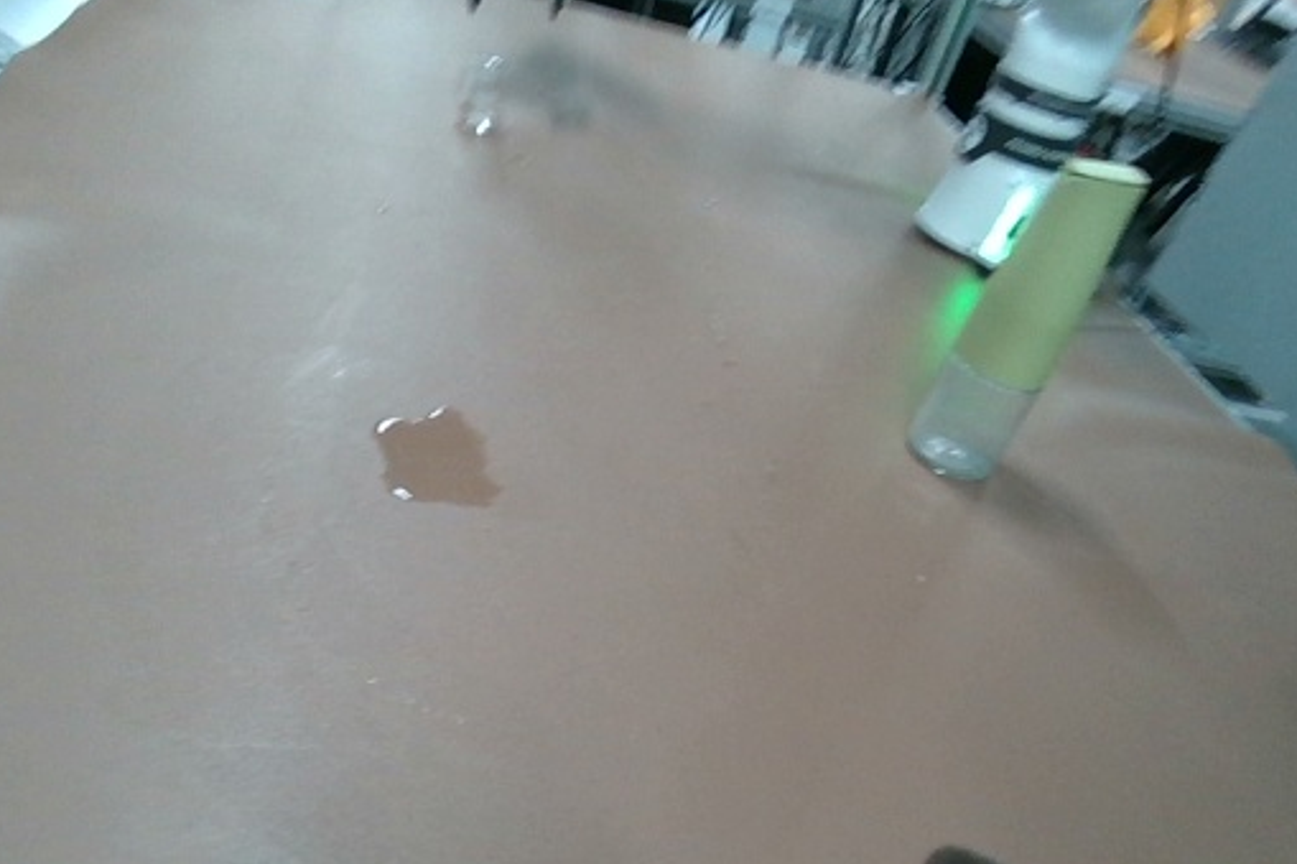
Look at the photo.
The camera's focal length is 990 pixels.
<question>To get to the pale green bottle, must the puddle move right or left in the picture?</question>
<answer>right</answer>
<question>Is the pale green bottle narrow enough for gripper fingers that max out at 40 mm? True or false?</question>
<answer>false</answer>
